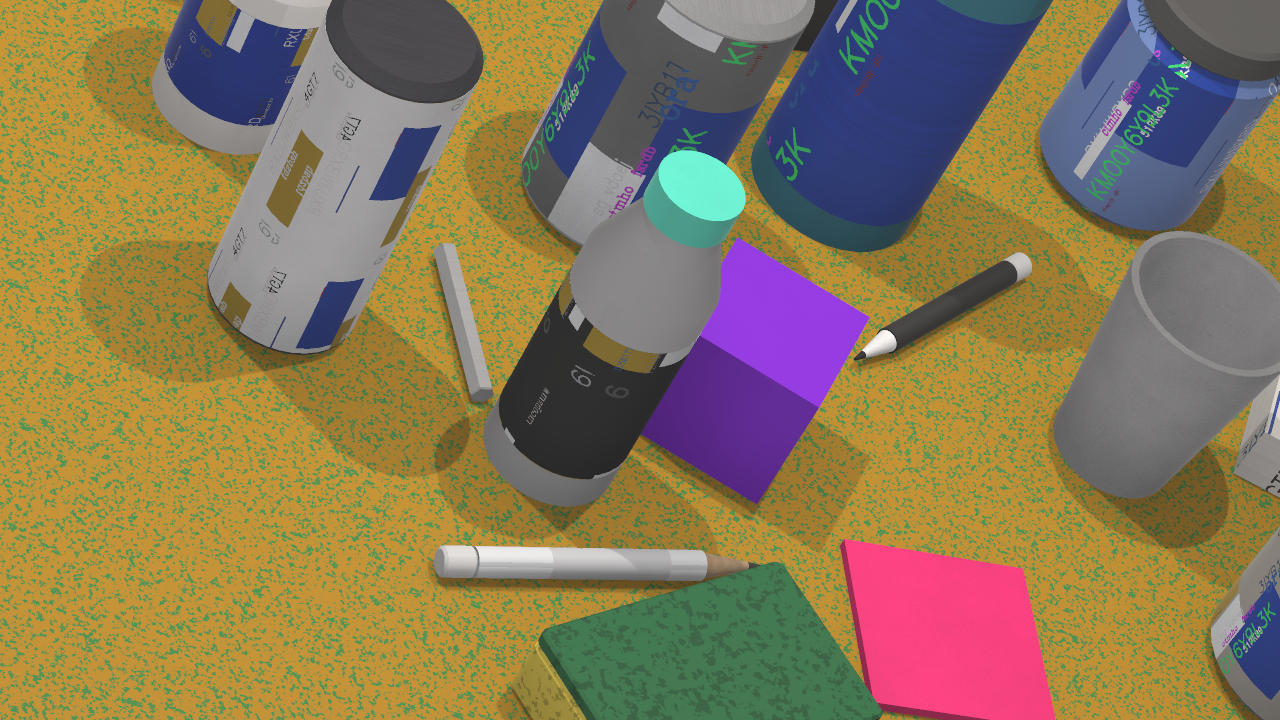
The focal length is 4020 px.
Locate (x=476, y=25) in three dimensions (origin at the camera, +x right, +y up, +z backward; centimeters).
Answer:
(-6.1, 12.5, -149.8)

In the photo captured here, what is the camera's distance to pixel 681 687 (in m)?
1.28

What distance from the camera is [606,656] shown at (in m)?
1.28

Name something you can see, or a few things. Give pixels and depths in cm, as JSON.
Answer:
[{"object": "cup", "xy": [1160, 384], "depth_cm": 141.5}, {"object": "block", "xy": [755, 372], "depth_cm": 135.6}]

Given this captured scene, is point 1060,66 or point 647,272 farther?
point 1060,66

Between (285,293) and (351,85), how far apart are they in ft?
0.31

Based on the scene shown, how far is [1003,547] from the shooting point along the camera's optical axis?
1424 millimetres

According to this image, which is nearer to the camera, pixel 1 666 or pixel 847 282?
pixel 1 666

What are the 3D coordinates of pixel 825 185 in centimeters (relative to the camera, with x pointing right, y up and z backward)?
(6.8, 6.4, -147.5)

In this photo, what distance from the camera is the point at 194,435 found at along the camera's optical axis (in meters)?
1.31

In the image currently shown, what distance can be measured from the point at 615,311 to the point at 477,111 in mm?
200

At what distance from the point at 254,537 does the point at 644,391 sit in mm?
136

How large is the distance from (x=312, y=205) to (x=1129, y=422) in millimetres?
320

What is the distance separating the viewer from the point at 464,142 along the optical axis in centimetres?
145.4

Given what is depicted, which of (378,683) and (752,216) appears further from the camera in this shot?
(752,216)

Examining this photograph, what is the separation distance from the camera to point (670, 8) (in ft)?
4.46

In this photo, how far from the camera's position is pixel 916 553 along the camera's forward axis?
1400mm

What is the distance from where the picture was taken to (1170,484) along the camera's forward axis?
4.856 ft
